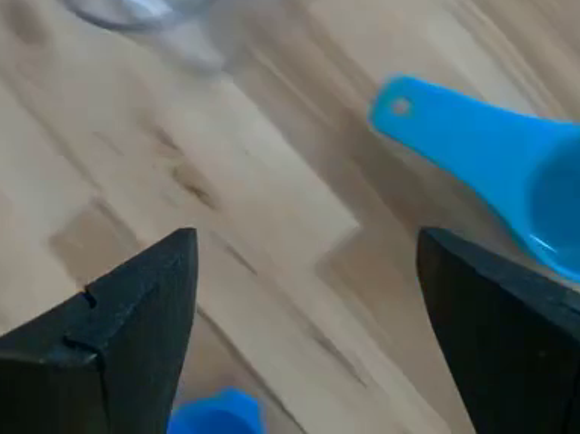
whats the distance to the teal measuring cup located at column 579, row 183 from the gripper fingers Approximately 18.3cm.
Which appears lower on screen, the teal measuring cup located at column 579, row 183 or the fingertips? The fingertips.
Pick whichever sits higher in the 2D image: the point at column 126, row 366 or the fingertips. The fingertips.
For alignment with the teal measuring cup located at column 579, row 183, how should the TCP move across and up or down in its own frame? Right 13.7cm, down 3.5cm.
